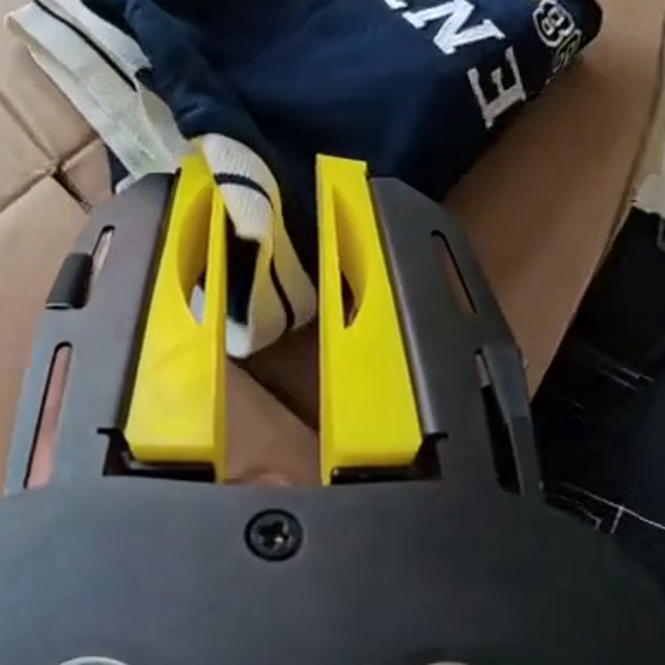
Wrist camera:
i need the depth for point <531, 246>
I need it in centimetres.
Roughly 29.7 centimetres from the viewpoint.
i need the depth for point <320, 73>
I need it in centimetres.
Roughly 23.7 centimetres from the viewpoint.
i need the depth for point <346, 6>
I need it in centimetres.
Roughly 25.6 centimetres from the viewpoint.
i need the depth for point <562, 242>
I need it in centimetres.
Roughly 30.1 centimetres from the viewpoint.
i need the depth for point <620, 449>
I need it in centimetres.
Roughly 29.5 centimetres from the viewpoint.
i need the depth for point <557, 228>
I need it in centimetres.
Roughly 30.4 centimetres from the viewpoint.
